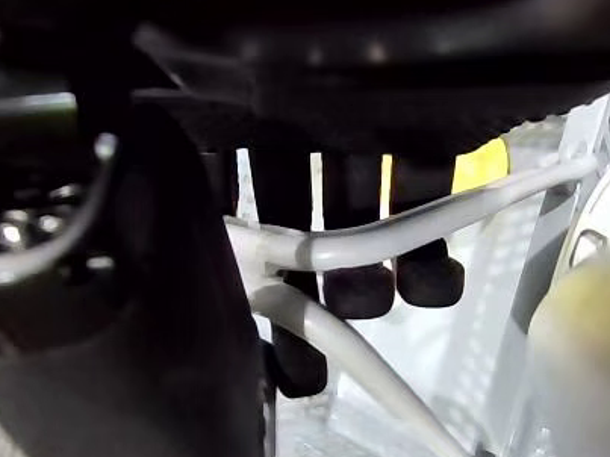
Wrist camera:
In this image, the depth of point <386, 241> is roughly 10.0 centimetres.
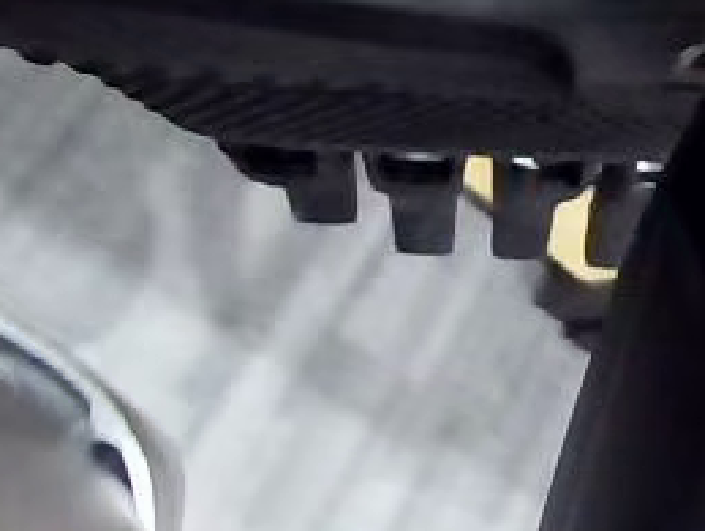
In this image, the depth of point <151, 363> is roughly 68.1 centimetres.
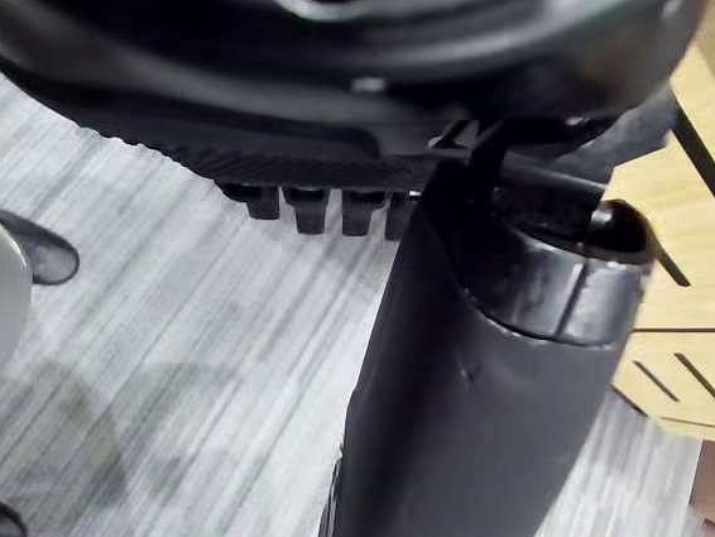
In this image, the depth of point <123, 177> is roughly 55.6 centimetres.
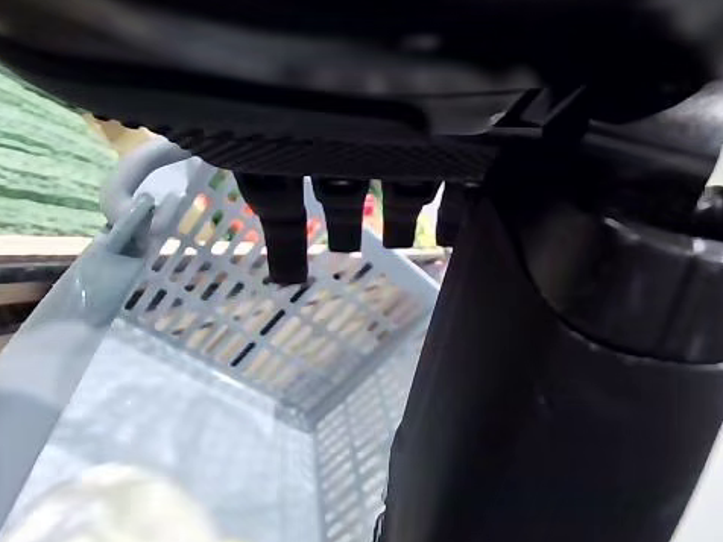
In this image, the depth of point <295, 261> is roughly 15.9 centimetres.
